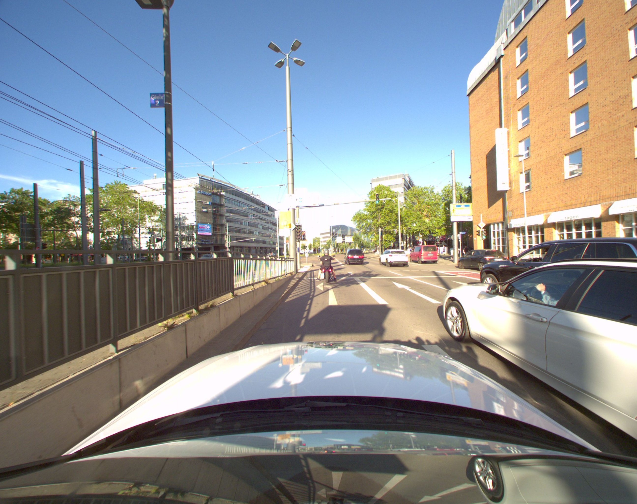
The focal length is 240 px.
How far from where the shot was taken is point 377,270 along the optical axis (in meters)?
17.6

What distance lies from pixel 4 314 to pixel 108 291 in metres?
0.75

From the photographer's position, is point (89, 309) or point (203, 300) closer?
point (89, 309)

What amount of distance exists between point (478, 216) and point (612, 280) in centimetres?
2982

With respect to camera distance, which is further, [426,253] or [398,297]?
[426,253]

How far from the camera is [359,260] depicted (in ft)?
79.7

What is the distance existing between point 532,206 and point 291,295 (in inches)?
896

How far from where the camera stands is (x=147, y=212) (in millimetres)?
55666

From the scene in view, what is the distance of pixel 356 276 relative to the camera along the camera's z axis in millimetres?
13723

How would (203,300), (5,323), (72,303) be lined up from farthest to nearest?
(203,300)
(72,303)
(5,323)

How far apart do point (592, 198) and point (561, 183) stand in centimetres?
248

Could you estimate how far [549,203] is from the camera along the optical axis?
60.5 ft

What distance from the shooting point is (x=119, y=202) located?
54921 millimetres

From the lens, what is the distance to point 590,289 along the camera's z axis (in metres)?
2.05

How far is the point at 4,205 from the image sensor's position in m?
46.6

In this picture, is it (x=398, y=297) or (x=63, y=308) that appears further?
(x=398, y=297)

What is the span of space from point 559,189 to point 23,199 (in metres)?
81.4

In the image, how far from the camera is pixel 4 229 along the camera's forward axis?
44967 millimetres

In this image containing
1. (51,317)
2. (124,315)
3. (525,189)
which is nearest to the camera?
(51,317)

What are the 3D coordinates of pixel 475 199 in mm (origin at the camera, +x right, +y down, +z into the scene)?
(17714, -5840, 27639)

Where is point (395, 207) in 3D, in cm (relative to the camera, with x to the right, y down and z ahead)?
(2054, -1190, 6719)

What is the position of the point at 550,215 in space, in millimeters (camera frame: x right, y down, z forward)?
(17432, -2654, 18248)

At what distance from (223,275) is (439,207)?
236ft
